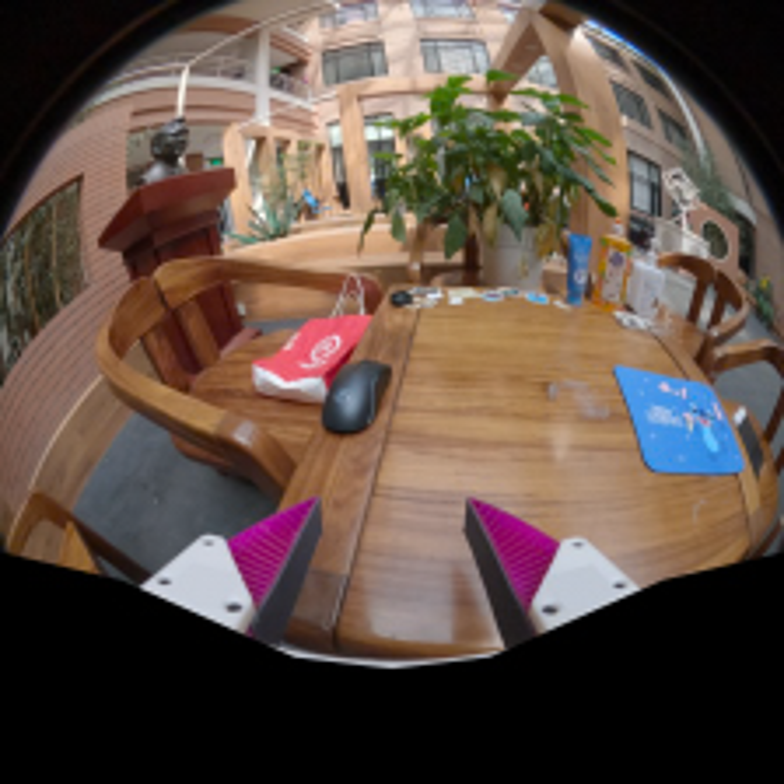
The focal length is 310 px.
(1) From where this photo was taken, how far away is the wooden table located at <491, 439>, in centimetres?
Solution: about 30.8 cm
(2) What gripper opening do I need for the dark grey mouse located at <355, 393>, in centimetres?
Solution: about 6.0 cm
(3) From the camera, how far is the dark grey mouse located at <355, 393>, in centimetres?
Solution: about 34.0 cm
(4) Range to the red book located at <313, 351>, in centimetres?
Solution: about 74.5 cm
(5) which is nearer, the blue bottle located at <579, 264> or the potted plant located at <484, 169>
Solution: the blue bottle
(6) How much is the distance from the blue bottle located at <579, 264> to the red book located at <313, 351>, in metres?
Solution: about 0.657 m
